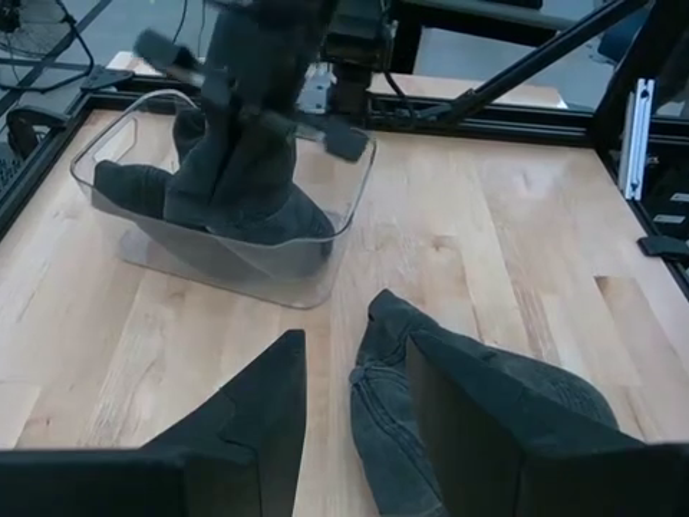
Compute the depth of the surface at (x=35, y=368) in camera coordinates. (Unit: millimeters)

367 mm or so.

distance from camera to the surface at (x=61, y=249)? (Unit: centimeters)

The depth is 45.6 cm.

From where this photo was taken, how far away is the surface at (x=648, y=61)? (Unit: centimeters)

About 61.5 cm from the camera.

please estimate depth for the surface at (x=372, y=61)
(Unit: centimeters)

It's about 59.5 cm away.

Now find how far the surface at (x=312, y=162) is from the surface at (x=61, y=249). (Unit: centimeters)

I get 31.3 cm.

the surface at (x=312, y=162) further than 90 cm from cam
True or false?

false

